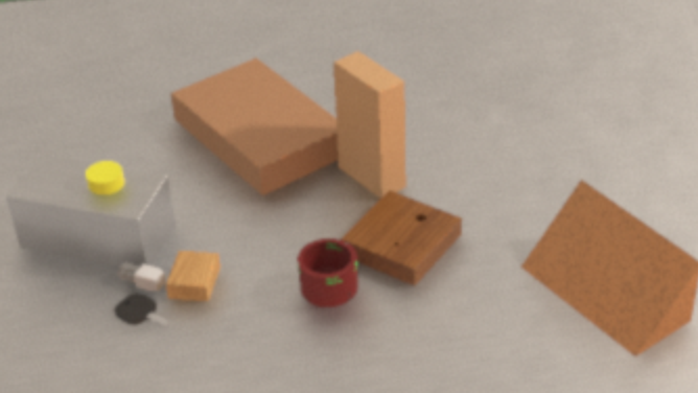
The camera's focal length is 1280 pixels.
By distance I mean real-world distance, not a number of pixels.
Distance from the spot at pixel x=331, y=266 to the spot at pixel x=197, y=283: 100mm
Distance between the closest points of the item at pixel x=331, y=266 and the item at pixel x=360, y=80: 87mm
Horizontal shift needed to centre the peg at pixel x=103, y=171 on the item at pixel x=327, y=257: 179mm
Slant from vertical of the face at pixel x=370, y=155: 0°
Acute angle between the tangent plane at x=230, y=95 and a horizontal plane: 0°
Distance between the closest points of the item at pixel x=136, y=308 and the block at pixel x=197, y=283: 10mm
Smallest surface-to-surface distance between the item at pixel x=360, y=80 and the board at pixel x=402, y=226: 10mm
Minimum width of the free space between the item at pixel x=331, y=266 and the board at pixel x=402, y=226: 13mm
